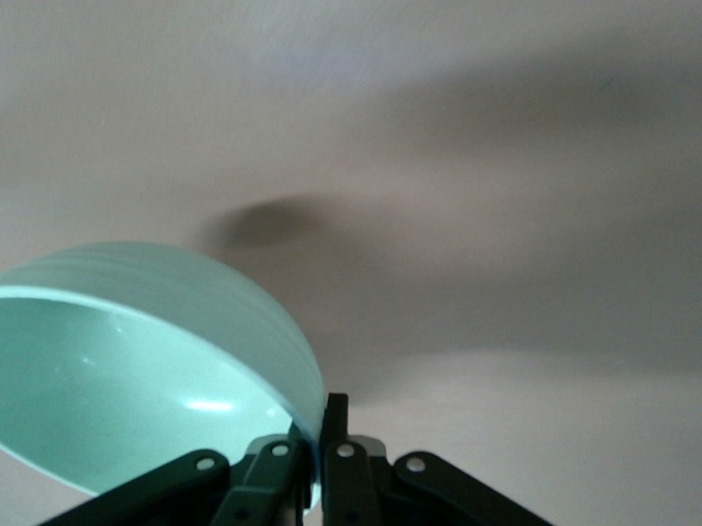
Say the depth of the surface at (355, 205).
191 millimeters
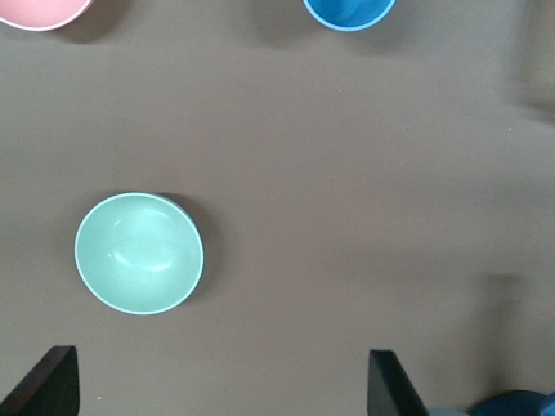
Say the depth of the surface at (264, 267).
582 millimeters
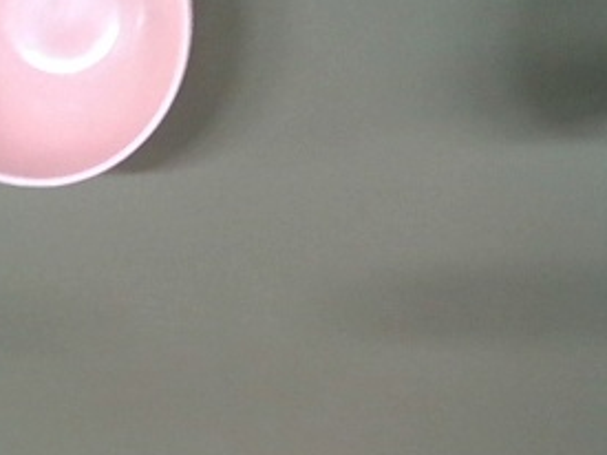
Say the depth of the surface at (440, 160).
403 millimeters
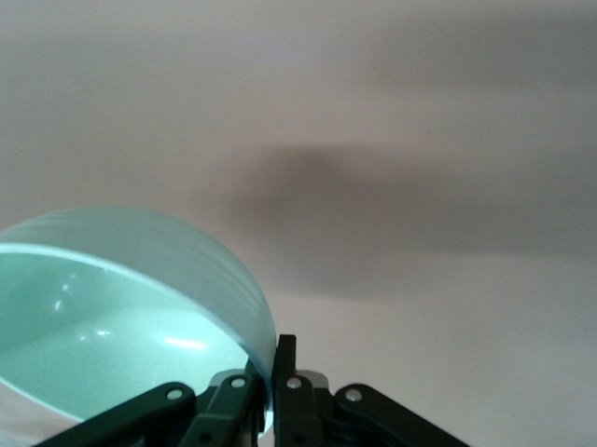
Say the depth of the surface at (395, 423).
97 millimeters
